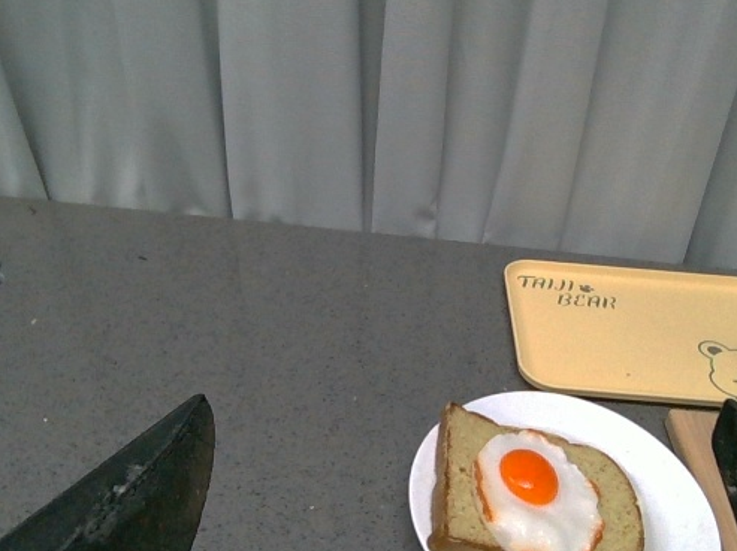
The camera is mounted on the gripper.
**Question:** Taking depth into account, what's the distance between point 47,142 and point 335,463?
A) 62.3 cm
B) 87.3 cm
**Answer:** A

**Question:** What is the depth value of point 253,351?
A) 55.9 cm
B) 94.7 cm
C) 33.0 cm
**Answer:** A

**Question:** What's the range from the camera to point 277,545?
A) 38.1 cm
B) 11.9 cm
C) 68.0 cm
D) 21.3 cm
**Answer:** A

